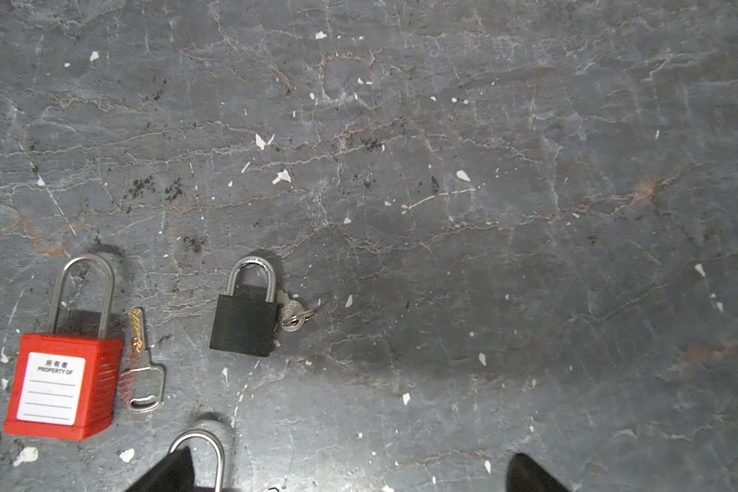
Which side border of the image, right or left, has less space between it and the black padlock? left
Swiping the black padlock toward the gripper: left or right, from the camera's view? right
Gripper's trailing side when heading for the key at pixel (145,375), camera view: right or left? right
